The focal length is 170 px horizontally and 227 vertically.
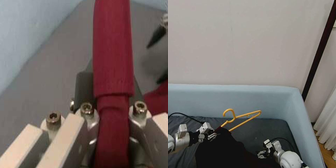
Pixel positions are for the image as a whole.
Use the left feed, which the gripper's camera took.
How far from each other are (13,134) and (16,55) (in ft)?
0.721

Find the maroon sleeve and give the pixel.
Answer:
(113, 48)

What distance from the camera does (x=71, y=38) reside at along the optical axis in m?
0.669

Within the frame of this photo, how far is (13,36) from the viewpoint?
58.4 cm

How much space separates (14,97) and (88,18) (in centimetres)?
38.1

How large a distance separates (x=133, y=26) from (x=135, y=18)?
35 millimetres

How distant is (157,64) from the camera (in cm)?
54.7

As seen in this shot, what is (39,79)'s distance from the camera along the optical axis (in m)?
0.598

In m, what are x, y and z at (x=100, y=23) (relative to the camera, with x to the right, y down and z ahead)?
(0.011, -0.031, 0.114)

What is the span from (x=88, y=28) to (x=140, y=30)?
0.204 m

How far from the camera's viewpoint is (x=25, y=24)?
0.604 m

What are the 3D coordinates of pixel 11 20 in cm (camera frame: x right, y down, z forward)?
(-24.7, -16.2, 55.5)

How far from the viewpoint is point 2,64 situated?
582mm

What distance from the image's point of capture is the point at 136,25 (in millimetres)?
634

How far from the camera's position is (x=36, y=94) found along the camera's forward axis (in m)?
0.571
